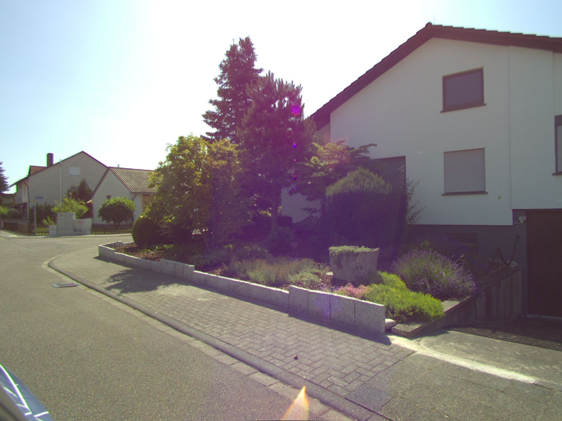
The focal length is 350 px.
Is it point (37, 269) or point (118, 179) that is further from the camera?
point (118, 179)

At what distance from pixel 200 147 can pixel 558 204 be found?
10499mm

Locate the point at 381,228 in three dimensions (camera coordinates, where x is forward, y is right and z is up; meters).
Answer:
(8.70, 2.53, -0.45)

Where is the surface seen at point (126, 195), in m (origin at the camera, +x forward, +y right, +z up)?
(32.78, -14.27, 1.36)

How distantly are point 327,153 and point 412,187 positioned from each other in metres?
3.60

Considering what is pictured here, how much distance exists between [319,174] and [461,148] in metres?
4.93

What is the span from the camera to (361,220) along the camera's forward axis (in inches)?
336

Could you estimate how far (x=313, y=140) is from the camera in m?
11.9

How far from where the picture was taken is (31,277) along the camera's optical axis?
9.06 m

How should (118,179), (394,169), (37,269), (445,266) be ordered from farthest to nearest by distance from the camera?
(118,179), (394,169), (37,269), (445,266)

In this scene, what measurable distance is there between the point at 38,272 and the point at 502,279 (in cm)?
1185

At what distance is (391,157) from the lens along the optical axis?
12747mm

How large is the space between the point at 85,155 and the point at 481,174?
52.2m

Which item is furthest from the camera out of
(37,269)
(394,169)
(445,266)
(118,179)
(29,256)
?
(118,179)

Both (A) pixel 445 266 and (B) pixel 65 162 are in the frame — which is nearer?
(A) pixel 445 266

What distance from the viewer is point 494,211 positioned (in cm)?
1078

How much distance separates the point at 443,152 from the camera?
11.6 m

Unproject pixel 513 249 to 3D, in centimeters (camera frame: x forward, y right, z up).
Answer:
(1052, 710, -116)

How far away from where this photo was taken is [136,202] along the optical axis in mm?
32757

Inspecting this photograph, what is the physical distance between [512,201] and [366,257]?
23.3 ft

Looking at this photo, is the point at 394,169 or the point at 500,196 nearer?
the point at 500,196

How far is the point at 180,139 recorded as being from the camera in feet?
34.3

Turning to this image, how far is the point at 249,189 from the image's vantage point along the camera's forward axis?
496 inches
